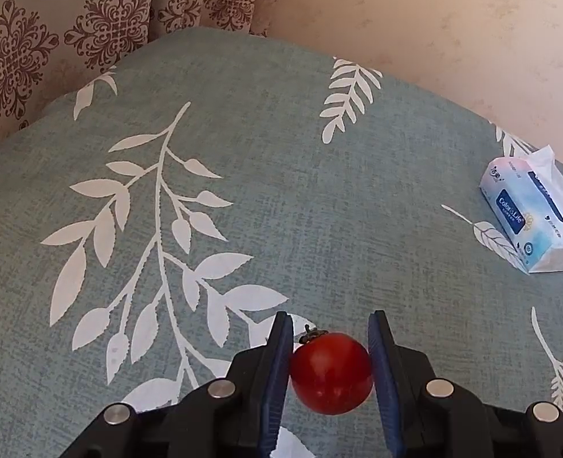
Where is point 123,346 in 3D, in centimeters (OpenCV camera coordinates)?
(-8.9, 6.4, 17.5)

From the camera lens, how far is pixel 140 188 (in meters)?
0.24

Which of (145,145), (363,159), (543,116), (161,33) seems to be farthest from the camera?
(543,116)

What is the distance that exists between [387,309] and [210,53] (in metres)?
0.35

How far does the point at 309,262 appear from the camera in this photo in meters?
0.24

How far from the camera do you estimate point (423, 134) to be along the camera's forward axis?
14.62 inches

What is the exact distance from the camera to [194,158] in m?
0.28

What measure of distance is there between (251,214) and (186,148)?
3.38 inches

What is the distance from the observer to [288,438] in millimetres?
162

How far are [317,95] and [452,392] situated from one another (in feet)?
1.18

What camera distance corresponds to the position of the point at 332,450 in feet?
0.53

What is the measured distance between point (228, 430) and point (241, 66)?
392 mm

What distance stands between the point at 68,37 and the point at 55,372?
0.38m

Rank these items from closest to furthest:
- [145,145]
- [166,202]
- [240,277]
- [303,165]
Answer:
1. [240,277]
2. [166,202]
3. [145,145]
4. [303,165]

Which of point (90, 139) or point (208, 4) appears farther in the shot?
point (208, 4)

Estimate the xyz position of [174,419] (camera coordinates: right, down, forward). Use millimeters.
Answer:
(-25, 41, 67)

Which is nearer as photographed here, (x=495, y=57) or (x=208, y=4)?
(x=208, y=4)

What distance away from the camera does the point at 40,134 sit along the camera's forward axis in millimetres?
245

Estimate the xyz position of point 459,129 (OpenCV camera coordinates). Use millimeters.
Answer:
(218, -126, 388)

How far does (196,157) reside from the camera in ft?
0.92

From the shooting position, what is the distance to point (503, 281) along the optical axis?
26.1 cm

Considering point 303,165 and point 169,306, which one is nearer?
point 169,306

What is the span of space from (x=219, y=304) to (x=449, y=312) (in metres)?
0.16
